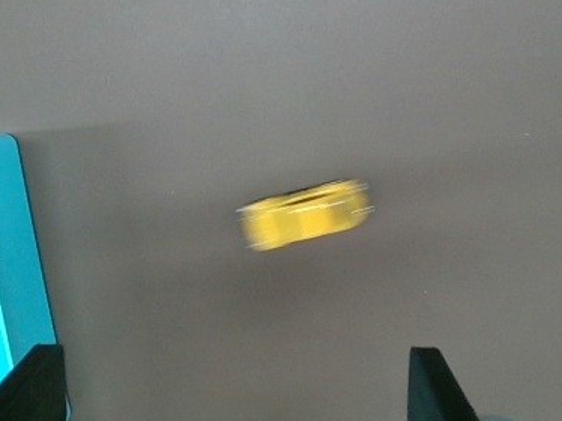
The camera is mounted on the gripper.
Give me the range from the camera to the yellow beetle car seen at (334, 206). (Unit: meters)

0.541

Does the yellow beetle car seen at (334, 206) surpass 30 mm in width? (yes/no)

yes

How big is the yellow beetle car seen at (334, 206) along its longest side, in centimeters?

12.4

